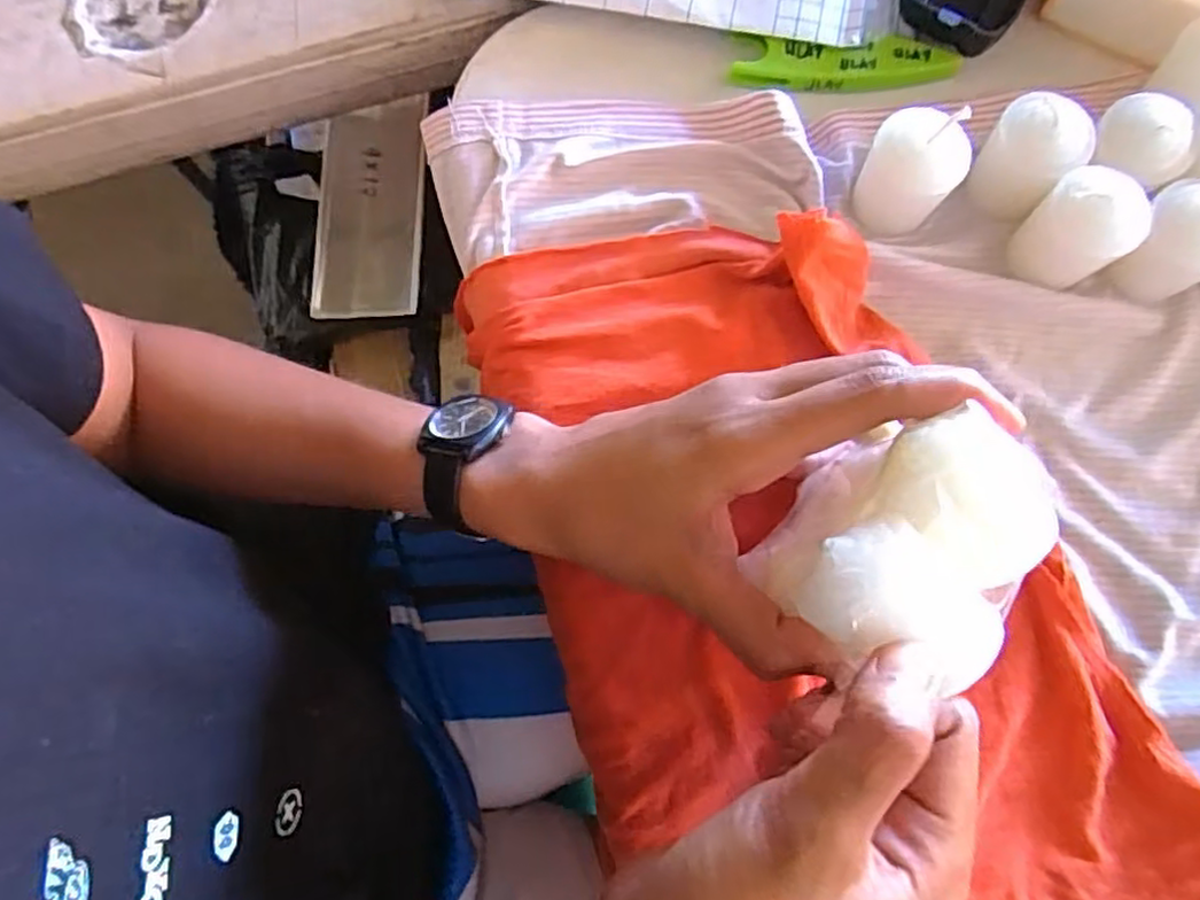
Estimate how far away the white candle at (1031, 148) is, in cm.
32.3
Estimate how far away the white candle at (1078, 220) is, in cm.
30.9
